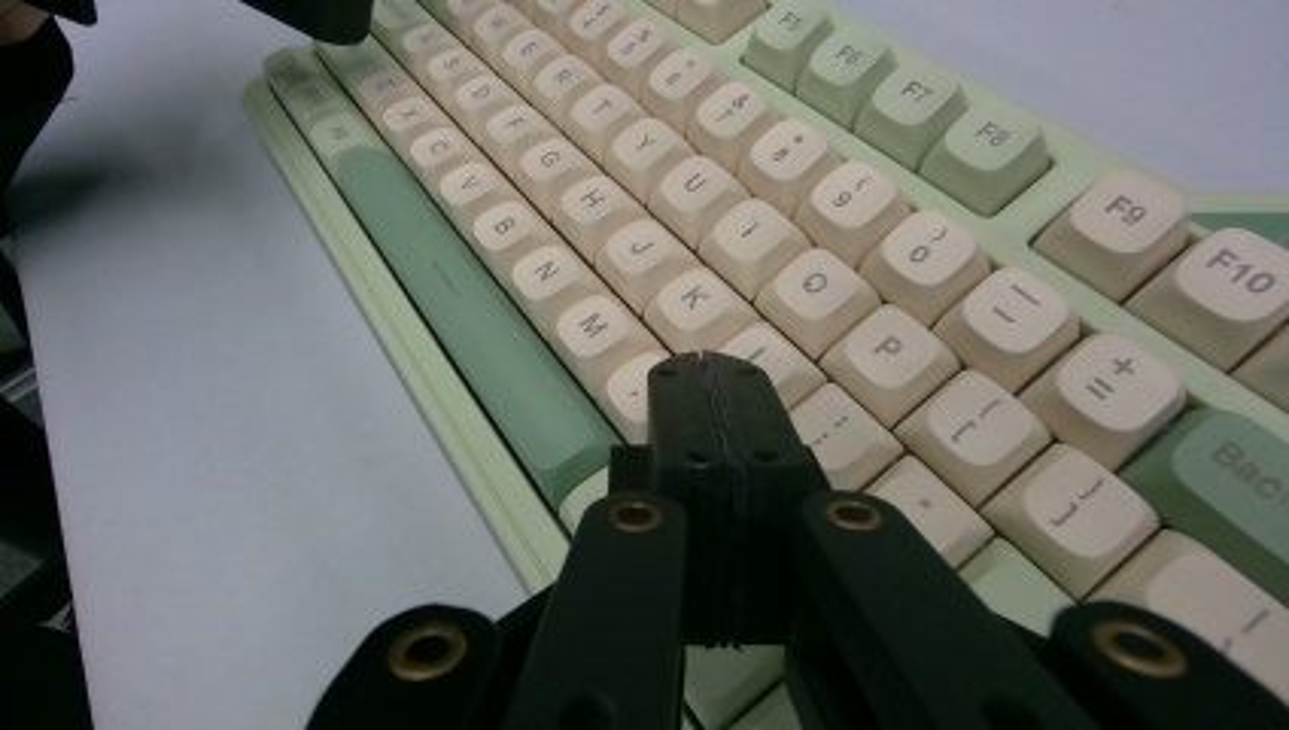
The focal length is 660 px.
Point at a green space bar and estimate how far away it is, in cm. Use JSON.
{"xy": [557, 433], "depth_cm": 12.6}
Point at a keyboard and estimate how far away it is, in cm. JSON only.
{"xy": [615, 184], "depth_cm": 15.9}
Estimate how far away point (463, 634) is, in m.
0.054
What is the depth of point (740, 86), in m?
0.154
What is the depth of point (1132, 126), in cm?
17.0
